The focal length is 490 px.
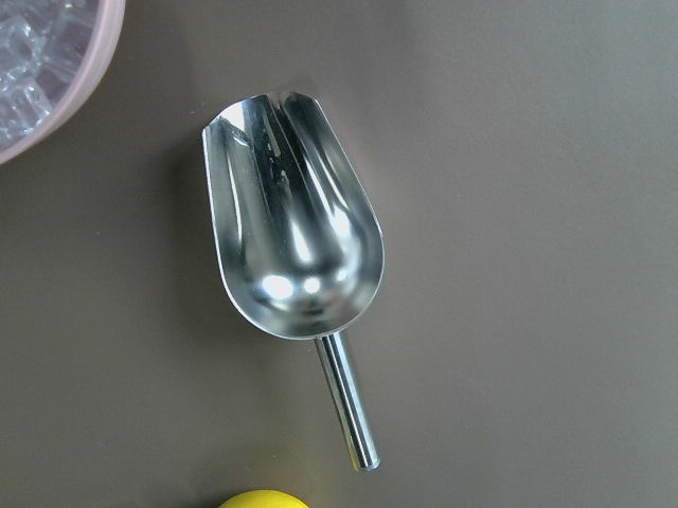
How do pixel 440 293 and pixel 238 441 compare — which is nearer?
pixel 440 293

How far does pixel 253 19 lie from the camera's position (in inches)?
11.29

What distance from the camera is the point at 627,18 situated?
30.0cm

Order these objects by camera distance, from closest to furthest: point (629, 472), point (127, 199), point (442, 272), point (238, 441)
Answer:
point (127, 199)
point (442, 272)
point (238, 441)
point (629, 472)

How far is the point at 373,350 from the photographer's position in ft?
1.153

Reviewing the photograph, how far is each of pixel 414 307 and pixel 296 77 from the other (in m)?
0.172

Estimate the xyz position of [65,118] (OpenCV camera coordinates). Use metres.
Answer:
(-0.123, -0.060, 0.218)

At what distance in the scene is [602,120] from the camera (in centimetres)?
31.6

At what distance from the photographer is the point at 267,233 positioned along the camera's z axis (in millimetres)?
297

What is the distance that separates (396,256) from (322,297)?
0.198 feet

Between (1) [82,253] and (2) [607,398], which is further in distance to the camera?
(2) [607,398]

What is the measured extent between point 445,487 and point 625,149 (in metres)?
0.283

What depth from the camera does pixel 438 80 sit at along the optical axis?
0.994 feet

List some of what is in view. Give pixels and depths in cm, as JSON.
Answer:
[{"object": "scoop", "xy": [298, 232], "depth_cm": 30.1}]

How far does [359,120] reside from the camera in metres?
0.307

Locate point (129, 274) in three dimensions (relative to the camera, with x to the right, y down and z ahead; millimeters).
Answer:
(-139, 15, 324)

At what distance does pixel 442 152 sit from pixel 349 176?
2.75 inches

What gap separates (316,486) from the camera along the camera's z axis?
0.380 m
